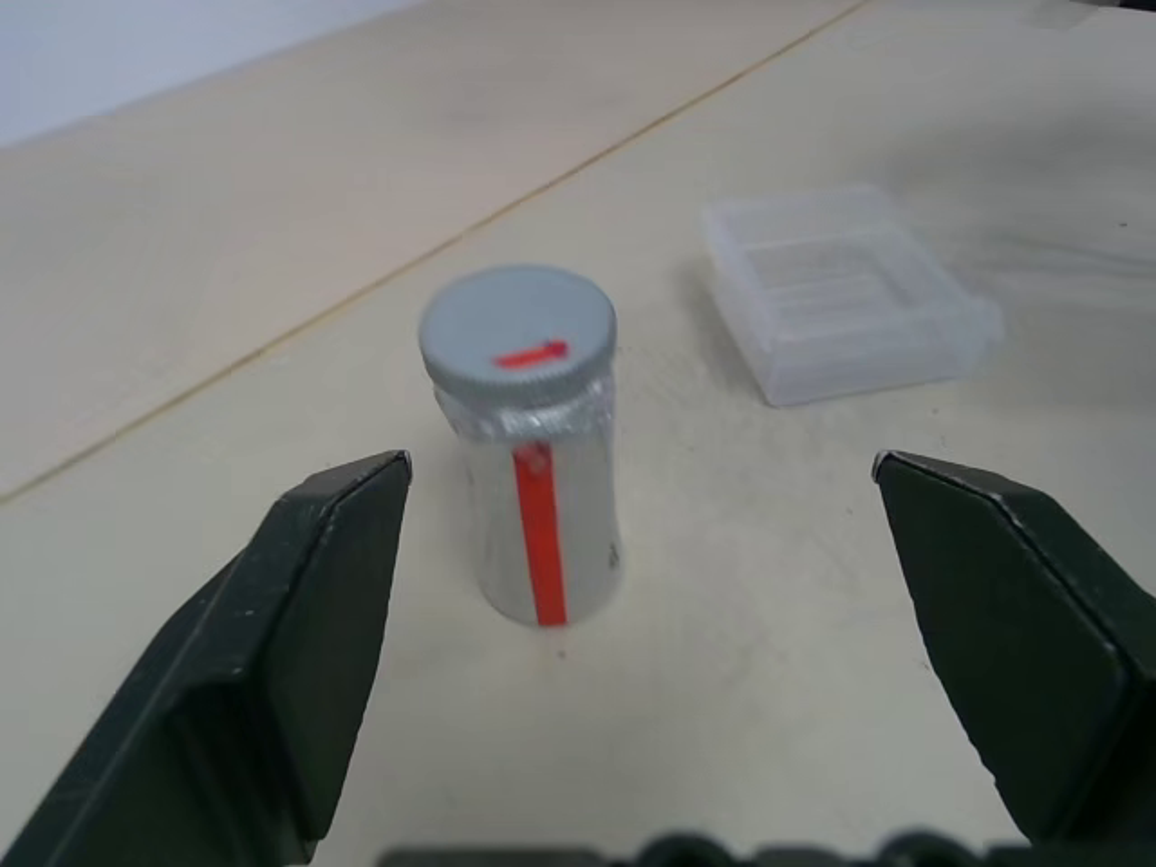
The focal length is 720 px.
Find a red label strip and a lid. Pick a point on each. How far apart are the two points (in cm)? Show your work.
Red label strip: pixel (531, 459), depth ≈ 17.8 cm
Lid: pixel (519, 335), depth ≈ 16.9 cm
Gap across the image ≈ 3.0 cm
Depth gap = 17.8 - 16.9 = 0.9 cm
Straight-line distance = √(gap across the image² + depth gap²) = √(3.0² + 0.9²) = 3.1 cm
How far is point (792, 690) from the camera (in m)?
0.214
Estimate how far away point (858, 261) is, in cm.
36.0
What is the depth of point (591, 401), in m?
0.172
